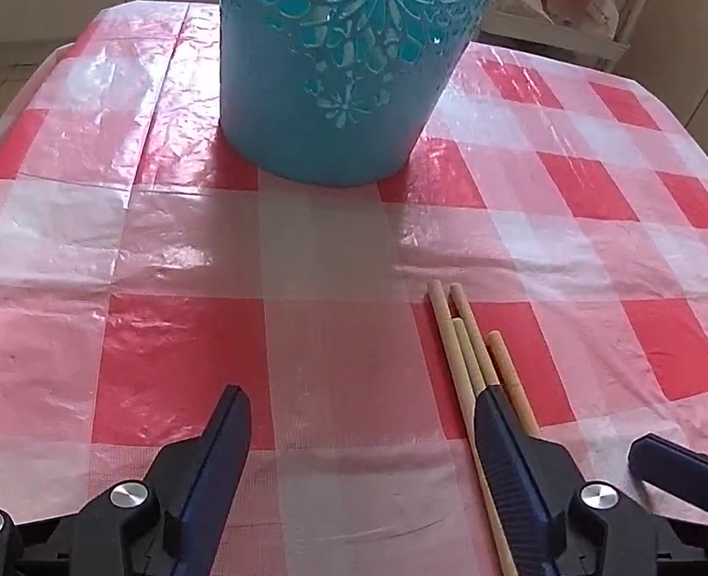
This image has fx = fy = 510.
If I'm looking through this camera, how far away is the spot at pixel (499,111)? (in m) about 0.307 meters
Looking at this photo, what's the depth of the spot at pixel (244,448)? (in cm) about 11.7 centimeters
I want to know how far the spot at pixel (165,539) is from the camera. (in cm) about 7.4 centimeters
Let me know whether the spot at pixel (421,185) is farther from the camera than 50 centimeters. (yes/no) no
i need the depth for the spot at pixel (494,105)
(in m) about 0.310 meters
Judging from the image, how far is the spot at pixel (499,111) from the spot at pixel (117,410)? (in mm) about 281 millimeters
